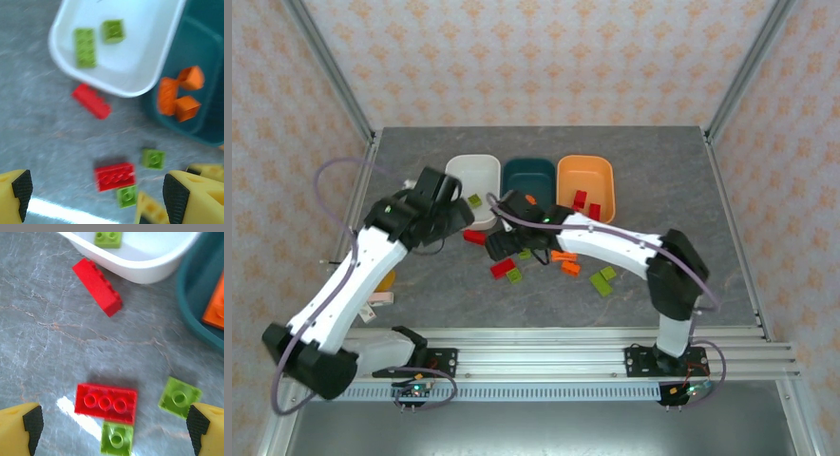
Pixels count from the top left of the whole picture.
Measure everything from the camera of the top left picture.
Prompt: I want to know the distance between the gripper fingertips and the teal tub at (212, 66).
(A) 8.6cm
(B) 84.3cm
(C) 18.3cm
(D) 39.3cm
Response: (D)

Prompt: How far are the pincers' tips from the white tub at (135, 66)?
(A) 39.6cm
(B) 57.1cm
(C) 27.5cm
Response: (C)

